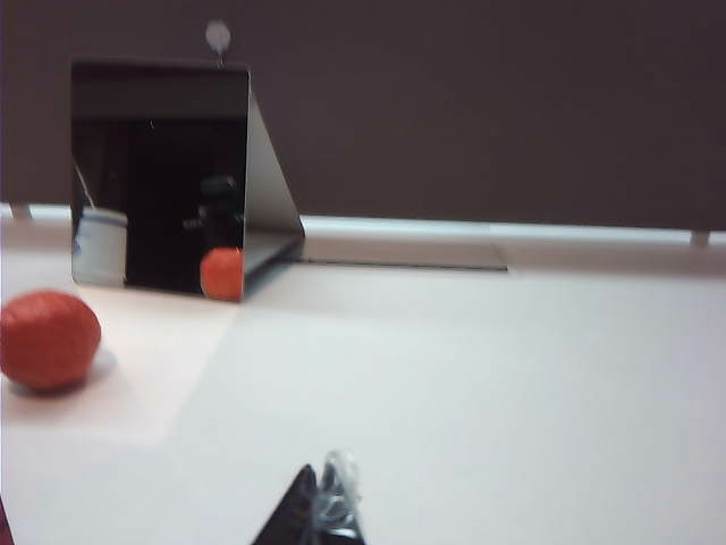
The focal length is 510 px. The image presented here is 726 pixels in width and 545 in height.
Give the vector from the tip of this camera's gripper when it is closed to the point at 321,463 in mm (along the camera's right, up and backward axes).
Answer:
(-23, -90, -246)

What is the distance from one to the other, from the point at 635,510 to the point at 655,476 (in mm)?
39

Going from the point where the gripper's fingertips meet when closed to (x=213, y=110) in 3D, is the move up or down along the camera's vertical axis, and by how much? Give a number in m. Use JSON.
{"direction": "up", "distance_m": 0.198}

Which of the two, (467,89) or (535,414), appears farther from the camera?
(467,89)

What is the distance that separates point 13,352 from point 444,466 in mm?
314

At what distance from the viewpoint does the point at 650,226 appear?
76.4cm

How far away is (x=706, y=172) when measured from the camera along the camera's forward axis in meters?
0.73

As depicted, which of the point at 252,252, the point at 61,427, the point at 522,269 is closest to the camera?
the point at 61,427

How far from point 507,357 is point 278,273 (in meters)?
0.29

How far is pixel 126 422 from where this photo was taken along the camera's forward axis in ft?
1.21

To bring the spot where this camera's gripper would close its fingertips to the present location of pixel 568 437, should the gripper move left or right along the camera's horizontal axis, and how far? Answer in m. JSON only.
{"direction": "right", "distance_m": 0.153}

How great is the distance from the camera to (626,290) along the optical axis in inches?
24.21

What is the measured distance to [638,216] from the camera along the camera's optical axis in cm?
75.6

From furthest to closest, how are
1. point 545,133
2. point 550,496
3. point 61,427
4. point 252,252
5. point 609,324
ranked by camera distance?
point 545,133 → point 252,252 → point 609,324 → point 61,427 → point 550,496

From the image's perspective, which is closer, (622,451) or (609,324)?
(622,451)

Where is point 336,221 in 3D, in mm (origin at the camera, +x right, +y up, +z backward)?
(-50, 74, -783)

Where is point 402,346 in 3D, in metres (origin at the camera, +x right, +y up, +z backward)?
(0.030, -0.071, -0.479)

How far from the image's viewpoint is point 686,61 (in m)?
0.67

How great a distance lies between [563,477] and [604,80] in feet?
1.77

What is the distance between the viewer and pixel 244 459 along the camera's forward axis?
343 mm

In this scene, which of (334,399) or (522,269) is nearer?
(334,399)

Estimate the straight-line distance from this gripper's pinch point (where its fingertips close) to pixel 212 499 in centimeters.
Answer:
25.3

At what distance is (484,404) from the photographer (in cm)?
40.5

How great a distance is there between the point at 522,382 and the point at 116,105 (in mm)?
481

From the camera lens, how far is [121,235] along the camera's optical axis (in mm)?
559

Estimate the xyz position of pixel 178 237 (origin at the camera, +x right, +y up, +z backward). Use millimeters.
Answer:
(-202, 35, -548)

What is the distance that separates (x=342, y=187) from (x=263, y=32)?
0.22m
